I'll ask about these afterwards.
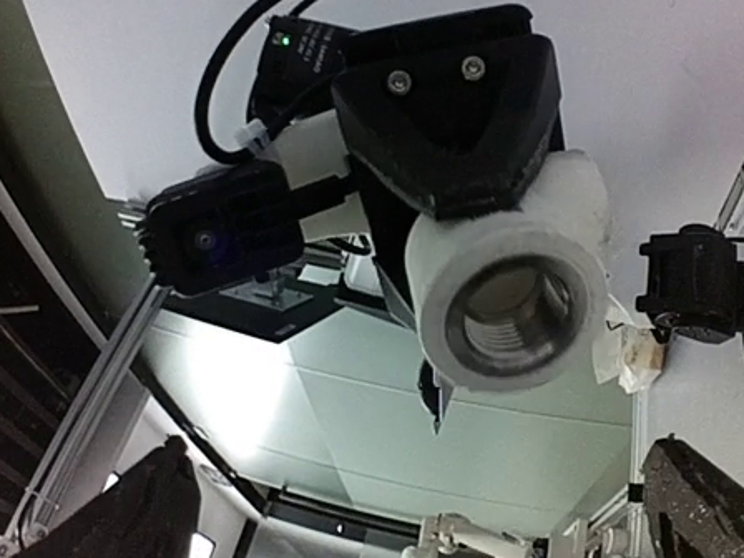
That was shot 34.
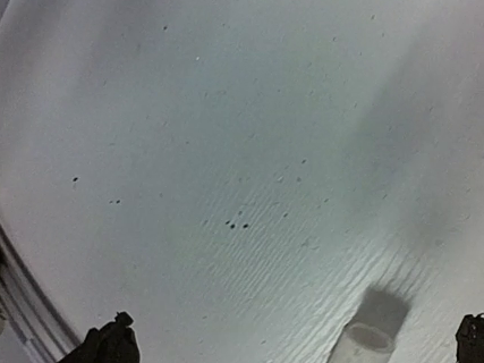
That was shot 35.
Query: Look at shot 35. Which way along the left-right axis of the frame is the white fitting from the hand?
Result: right
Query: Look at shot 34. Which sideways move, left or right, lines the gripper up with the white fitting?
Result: right
